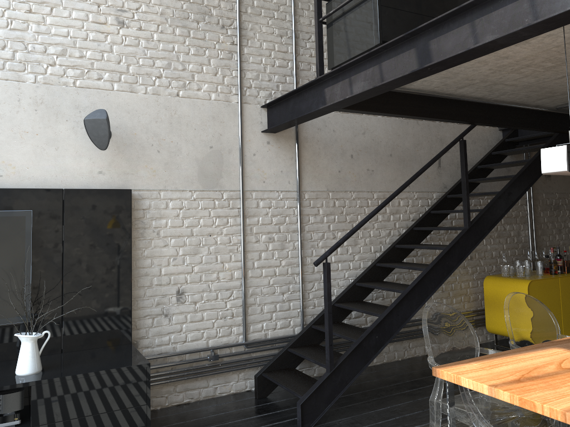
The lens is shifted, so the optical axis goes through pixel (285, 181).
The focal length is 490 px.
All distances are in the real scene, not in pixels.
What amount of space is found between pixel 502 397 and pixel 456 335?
82 cm

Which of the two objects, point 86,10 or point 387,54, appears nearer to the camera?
point 387,54

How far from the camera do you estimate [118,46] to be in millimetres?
3947

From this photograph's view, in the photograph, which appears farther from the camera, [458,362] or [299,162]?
[299,162]

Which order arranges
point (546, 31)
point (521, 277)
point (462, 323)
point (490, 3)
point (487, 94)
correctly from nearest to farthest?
point (546, 31) → point (490, 3) → point (462, 323) → point (487, 94) → point (521, 277)

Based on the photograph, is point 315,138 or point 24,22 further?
point 315,138

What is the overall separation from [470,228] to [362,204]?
3.48 feet

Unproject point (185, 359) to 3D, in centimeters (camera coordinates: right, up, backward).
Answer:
(-81, -145, -400)

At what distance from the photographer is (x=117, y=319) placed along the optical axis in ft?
12.1

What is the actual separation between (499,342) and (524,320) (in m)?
2.87

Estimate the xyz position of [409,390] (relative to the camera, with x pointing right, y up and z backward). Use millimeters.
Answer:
(1051, -1756, -4143)

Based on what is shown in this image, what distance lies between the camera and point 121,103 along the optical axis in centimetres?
392

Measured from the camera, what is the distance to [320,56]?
3.68 metres

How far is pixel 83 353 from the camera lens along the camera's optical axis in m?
3.47

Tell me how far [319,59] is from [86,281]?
2.37 meters

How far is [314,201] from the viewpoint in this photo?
15.4ft

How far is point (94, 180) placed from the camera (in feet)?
12.4

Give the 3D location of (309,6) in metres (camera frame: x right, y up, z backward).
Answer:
(0.24, 1.73, -4.86)

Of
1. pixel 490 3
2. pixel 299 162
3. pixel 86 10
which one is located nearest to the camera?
pixel 490 3

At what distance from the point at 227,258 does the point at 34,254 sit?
149 centimetres

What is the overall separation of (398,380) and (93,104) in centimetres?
349

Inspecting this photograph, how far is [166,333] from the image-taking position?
12.9ft

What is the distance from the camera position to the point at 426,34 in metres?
2.75
